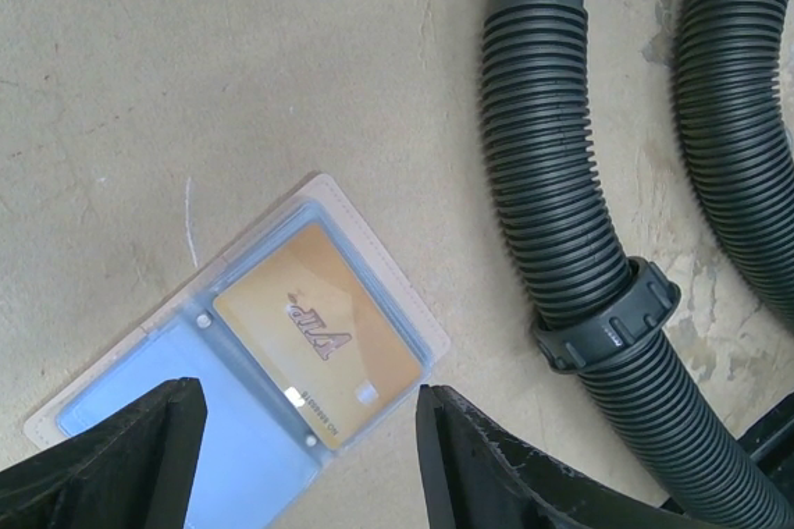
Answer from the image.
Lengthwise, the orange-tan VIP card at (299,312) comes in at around 9 cm.
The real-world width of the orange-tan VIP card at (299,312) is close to 6 cm.
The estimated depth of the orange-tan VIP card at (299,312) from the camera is 25 cm.
